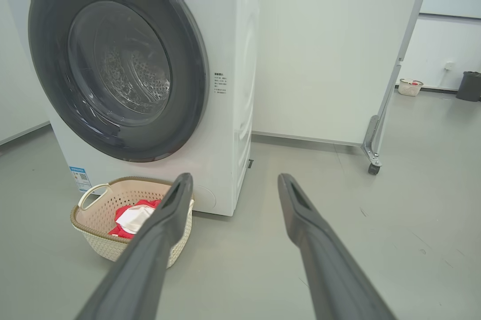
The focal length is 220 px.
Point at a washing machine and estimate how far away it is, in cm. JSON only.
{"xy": [144, 62], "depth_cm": 51.1}
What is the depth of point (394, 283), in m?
0.560
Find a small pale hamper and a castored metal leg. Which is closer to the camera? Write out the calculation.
Small pale hamper: pixel (130, 189), depth ≈ 67.7 cm
Castored metal leg: pixel (374, 122), depth ≈ 99.1 cm
Comparison: 67.7 < 99.1
Closer: small pale hamper
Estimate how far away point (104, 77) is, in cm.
56.7
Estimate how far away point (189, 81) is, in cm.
45.5
